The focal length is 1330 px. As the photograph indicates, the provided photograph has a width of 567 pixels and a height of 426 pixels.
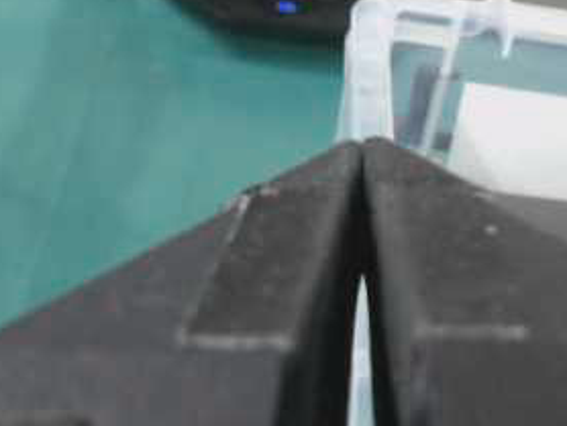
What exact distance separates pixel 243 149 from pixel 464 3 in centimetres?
18.9

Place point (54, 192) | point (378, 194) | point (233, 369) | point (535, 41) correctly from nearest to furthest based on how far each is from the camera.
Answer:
point (233, 369)
point (378, 194)
point (535, 41)
point (54, 192)

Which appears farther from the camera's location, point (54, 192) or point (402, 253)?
point (54, 192)

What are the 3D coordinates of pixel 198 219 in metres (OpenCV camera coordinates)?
(-0.037, 0.003, 0.583)

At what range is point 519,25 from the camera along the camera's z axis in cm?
46.0

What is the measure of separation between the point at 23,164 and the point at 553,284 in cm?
51.6

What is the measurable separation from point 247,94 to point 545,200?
0.799ft

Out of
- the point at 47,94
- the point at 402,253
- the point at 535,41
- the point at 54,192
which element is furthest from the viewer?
the point at 47,94

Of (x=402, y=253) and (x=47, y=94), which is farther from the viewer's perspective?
(x=47, y=94)

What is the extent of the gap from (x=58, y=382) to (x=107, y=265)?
473 mm

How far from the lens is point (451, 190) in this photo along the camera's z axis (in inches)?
5.27

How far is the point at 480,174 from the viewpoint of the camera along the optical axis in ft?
1.679

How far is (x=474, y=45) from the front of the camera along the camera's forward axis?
0.467 metres

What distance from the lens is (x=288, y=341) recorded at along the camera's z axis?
94 millimetres

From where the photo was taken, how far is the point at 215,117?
0.646 metres

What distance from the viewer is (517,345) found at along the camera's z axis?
9.3 cm

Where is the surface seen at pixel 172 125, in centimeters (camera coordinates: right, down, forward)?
(-5.3, -4.2, 63.6)

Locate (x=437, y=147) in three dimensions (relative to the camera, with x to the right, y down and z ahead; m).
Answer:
(0.059, -0.025, 0.503)

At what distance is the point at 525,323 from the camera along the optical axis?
95 millimetres

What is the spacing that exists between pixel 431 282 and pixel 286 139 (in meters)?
0.533

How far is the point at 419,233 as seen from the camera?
0.117m
